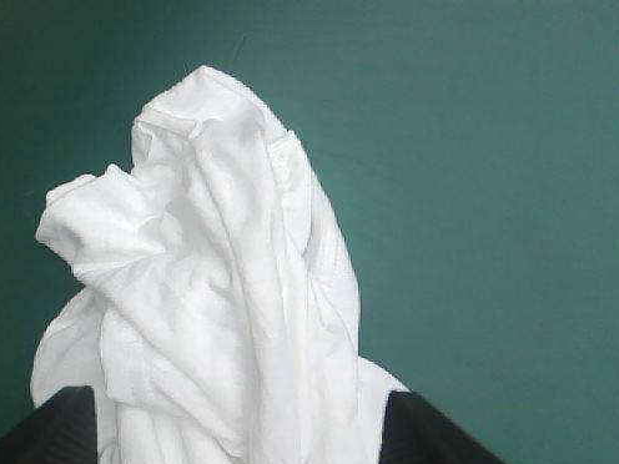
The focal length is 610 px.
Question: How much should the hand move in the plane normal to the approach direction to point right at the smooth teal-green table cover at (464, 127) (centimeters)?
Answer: 11.5 centimeters right; 3.0 centimeters up.

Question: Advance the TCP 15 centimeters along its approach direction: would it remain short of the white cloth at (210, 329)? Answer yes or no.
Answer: No.

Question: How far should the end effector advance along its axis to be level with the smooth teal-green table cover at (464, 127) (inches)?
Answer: Around 8.5 inches.

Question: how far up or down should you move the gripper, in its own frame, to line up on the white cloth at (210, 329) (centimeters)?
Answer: 2.6 centimeters down.

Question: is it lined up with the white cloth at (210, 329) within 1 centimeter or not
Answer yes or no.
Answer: No.

